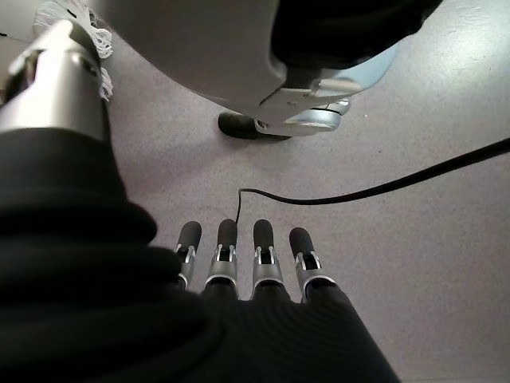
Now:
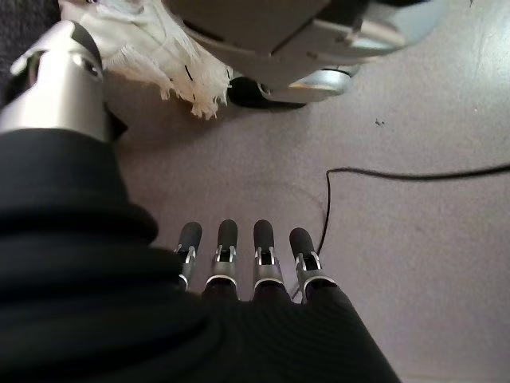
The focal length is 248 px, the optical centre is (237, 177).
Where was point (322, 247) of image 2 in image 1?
hidden
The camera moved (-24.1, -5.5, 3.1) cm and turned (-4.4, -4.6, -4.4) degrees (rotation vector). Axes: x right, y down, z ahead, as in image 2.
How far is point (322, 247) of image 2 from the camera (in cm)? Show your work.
In image 1: hidden, so can't triangulate
Depth by eye ≈ 67.6 cm
